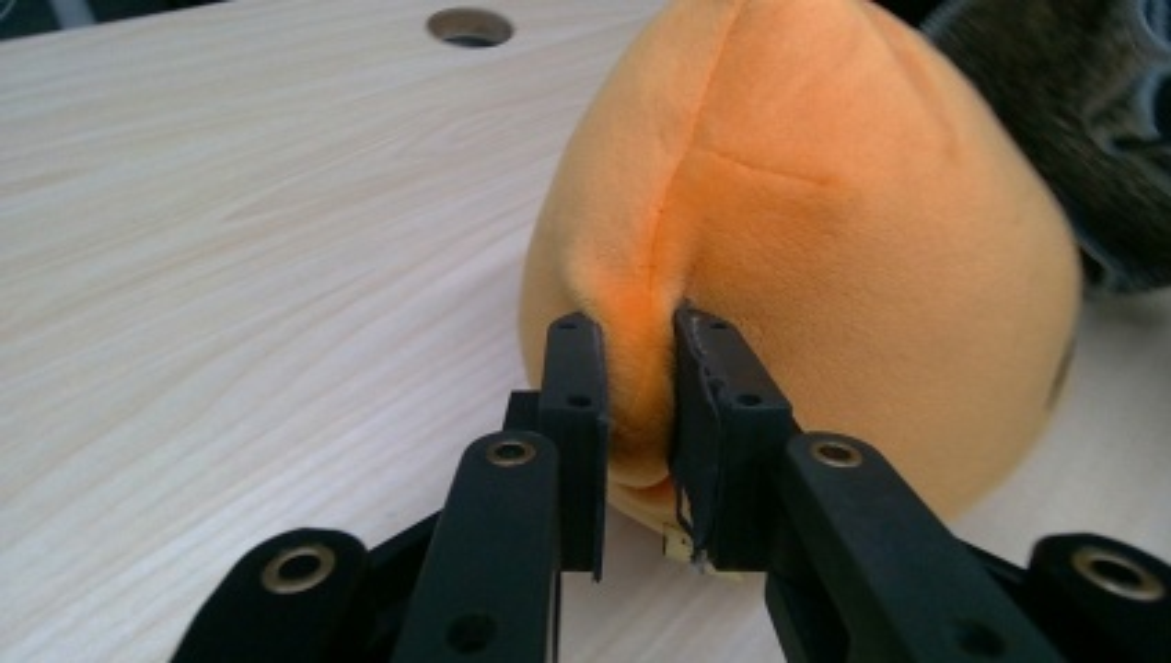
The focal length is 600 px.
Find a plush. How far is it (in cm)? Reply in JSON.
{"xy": [799, 186], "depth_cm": 11.3}
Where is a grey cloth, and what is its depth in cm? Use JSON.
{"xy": [1061, 62], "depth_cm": 21.9}
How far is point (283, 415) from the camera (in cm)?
18.1
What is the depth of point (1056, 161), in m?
0.240
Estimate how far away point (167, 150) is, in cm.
24.9
